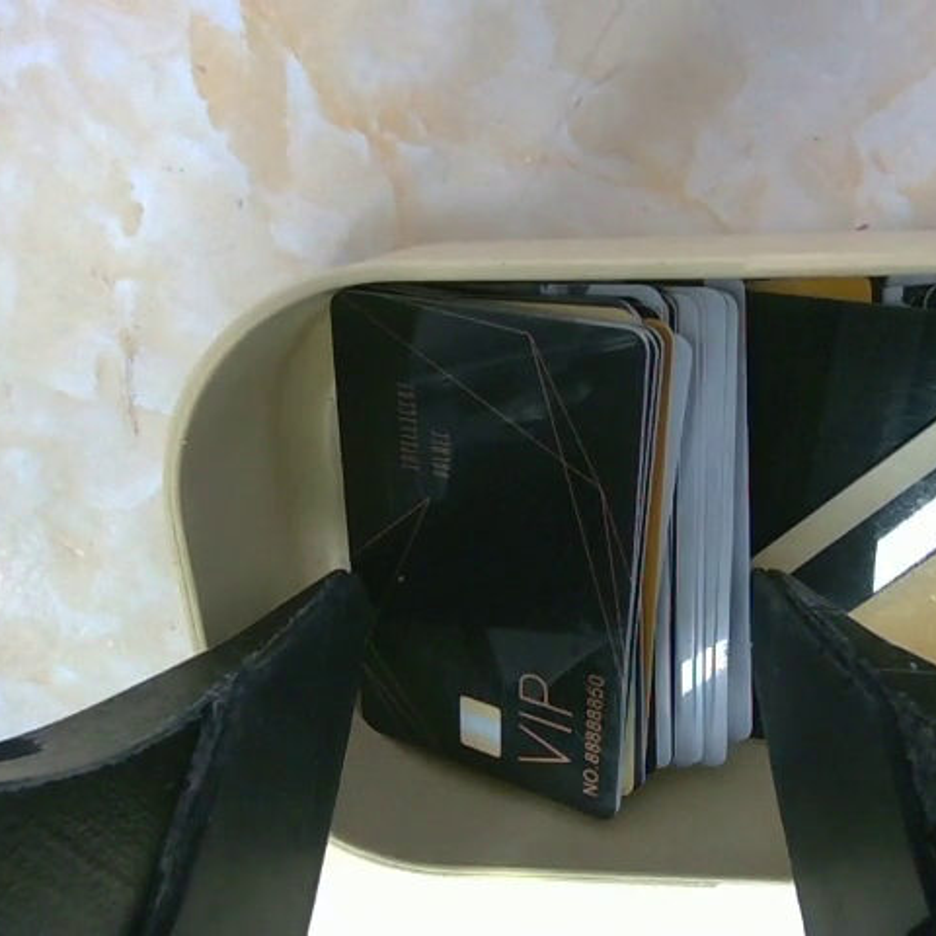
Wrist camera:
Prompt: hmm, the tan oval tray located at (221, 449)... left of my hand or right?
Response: left

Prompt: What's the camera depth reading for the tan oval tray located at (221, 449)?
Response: around 13.0 centimetres

